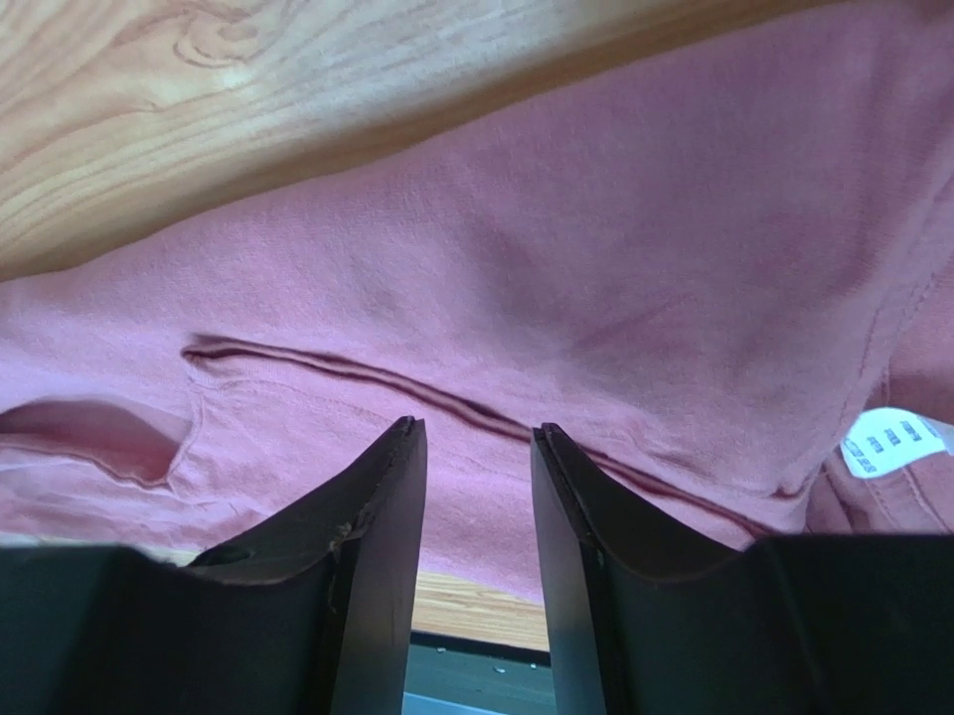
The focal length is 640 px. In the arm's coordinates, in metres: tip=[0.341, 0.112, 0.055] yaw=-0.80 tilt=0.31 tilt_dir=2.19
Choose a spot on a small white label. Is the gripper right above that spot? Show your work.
Small white label: pixel (893, 438)
Spot straight below the gripper: (498, 366)
Error right in the picture ≈ 0.097 m
Error up in the picture ≈ -0.006 m
Picture right, in the arm's axes = (cos(yaw), sin(yaw)) = (cos(-0.80), sin(-0.80)) = (0.697, -0.717)
Picture up, in the arm's axes = (-sin(yaw), cos(yaw)) = (0.717, 0.697)
Move = error right × picture right + error up × picture up = 0.097 × (0.697, -0.717) + (-0.006) × (0.717, 0.697) = (0.063, -0.074) m
New position = tip + move = (0.341, 0.112) + (0.063, -0.074) = (0.404, 0.038) m
Length of the move = √(0.063² + (-0.074)²) = 0.097 m
Lined up (within 0.02 m)? 0.097 ≥ 0.02, so no
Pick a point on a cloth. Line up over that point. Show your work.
Cloth: pixel (704, 256)
Spot straight below the gripper: (498, 366)
Error right in the picture ≈ 0.040 m
Error up in the picture ≈ 0.040 m
Picture right, in the arm's axes = (cos(yaw), sin(yaw)) = (cos(-0.80), sin(-0.80)) = (0.697, -0.717)
Picture up, in the arm's axes = (-sin(yaw), cos(yaw)) = (0.717, 0.697)
Move = error right × picture right + error up × picture up = 0.040 × (0.697, -0.717) + 0.040 × (0.717, 0.697) = (0.057, -0.001) m
New position = tip + move = (0.341, 0.112) + (0.057, -0.001) = (0.398, 0.111) m
Length of the move = √(0.057² + (-0.001)²) = 0.057 m
Lined up to begin with (within 0.02 m)? 0.057 ≥ 0.02, so no
